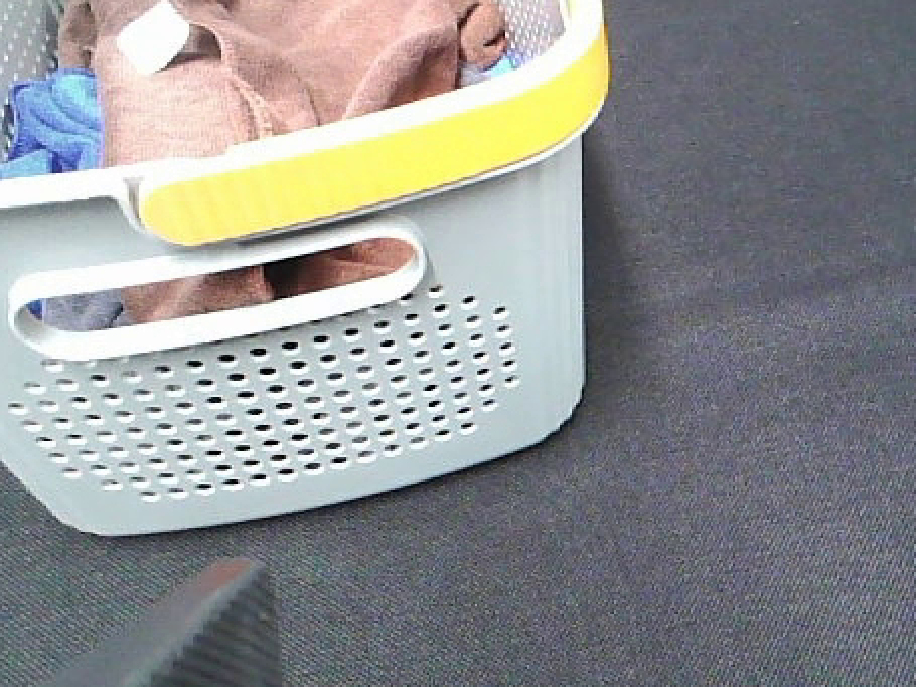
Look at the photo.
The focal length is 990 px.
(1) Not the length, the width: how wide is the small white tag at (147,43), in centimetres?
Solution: About 3.3 centimetres, judging by the image.
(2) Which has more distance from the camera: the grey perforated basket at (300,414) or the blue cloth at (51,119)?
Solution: Farther: the blue cloth
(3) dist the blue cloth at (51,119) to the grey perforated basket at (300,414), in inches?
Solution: About 8.8 inches apart.
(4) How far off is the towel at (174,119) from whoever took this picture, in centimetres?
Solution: Roughly 44.7 centimetres from the viewpoint.
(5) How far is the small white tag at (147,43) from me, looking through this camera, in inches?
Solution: 18.6 inches or so.
